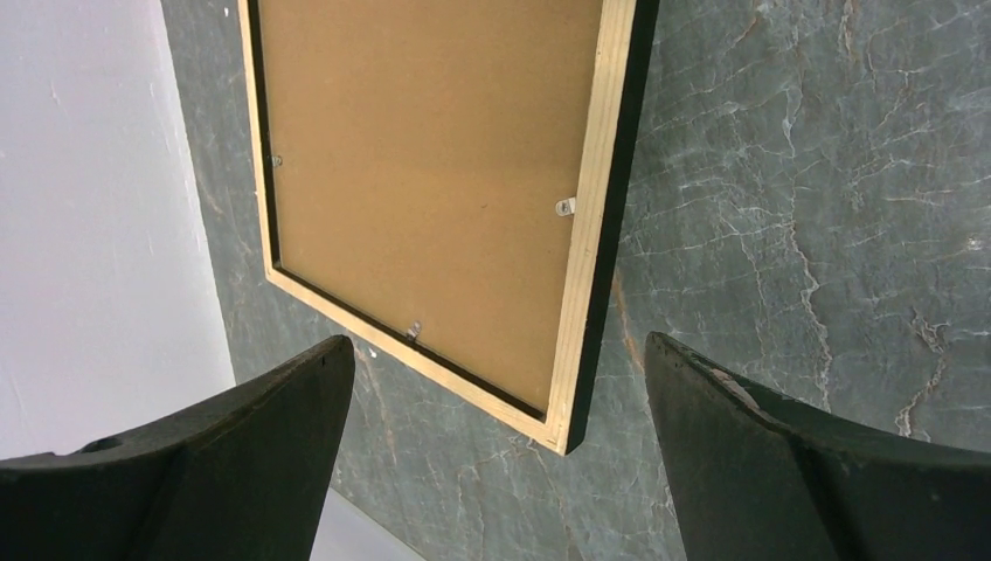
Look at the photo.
- Along the line the hand is pointing, how far ahead of the fingertips does the small metal clip at column 566, row 205 lie in cm? No need to be exact.
- 11 centimetres along the approach axis.
- Along the line the hand is pointing, how far ahead of the fingertips does the backing board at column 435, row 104 lie in cm? No need to be exact.
- 18 centimetres along the approach axis.
- gripper has to go right for the small metal clip at column 566, row 205? (Y/N)
- Y.
- How far does the backing board sit to either side of the jaws in cm? No need to be exact.
- 4 centimetres to the left to line up with the backing board.
